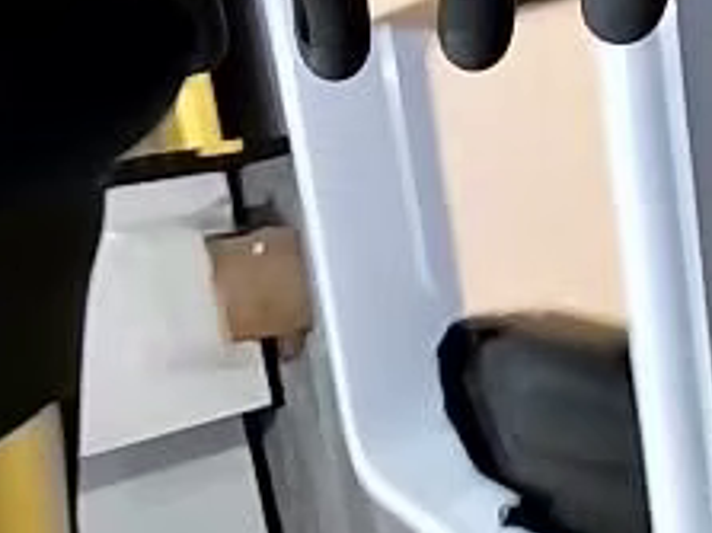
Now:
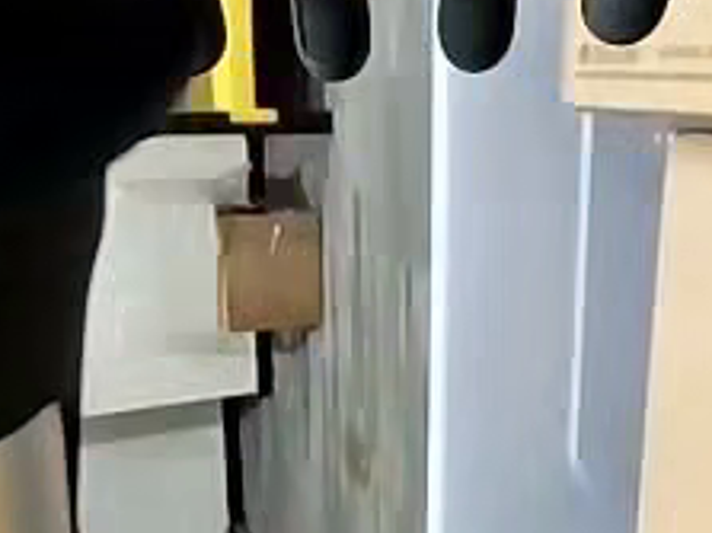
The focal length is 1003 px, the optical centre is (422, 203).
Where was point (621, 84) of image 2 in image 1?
out of view
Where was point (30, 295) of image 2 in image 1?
on the gripper
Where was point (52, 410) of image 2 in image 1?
on the gripper
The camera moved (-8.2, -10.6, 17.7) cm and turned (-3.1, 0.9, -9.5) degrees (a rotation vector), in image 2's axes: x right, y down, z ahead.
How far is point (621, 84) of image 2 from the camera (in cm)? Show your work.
Same point in image 1: out of view, so can't triangulate
Estimated depth ~ 38.3 cm
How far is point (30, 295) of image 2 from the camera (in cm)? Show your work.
Same point in image 1: it moves with the camera, so can't triangulate
Estimated depth ~ 5.4 cm
